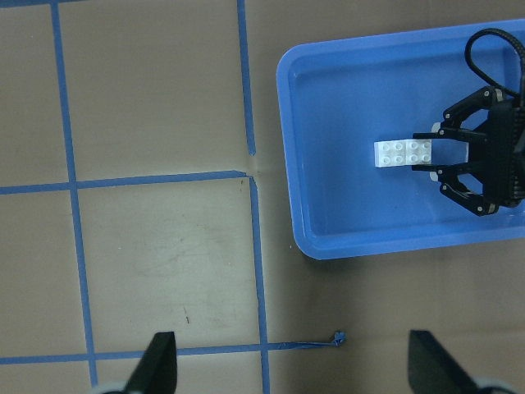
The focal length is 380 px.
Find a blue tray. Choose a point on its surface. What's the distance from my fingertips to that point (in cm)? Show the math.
Where the fingertips would meet: pixel (294, 335), depth ≈ 16.0 cm
Blue tray: pixel (353, 93), depth ≈ 49.1 cm
Forward = object depth - fingertip depth = 49.1 - 16.0 = 33.1 cm
Right of the fingertips ≈ 10.2 cm
Down from the fingertips ≈ -19.2 cm
Total distance = √(forward² + right² + down²) = √(33.1² + 10.2² + (-19.2)²) = 39.6 cm
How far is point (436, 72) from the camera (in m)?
0.486
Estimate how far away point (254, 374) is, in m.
0.527
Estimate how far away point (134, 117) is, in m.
0.500
